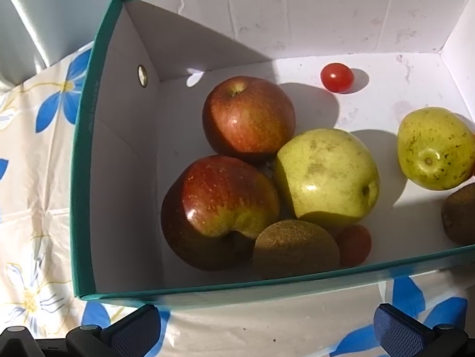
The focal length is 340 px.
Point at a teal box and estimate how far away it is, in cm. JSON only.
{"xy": [422, 33], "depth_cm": 24.7}
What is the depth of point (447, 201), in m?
0.208
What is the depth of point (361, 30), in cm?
24.6
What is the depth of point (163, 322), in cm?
21.9
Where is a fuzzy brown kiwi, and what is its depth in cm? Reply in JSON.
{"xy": [290, 247], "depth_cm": 16.5}
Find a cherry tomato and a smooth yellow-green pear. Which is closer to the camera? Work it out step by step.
Cherry tomato: pixel (337, 78), depth ≈ 24.3 cm
Smooth yellow-green pear: pixel (325, 175), depth ≈ 18.1 cm
Compare the depths: 18.1 < 24.3
Closer: smooth yellow-green pear
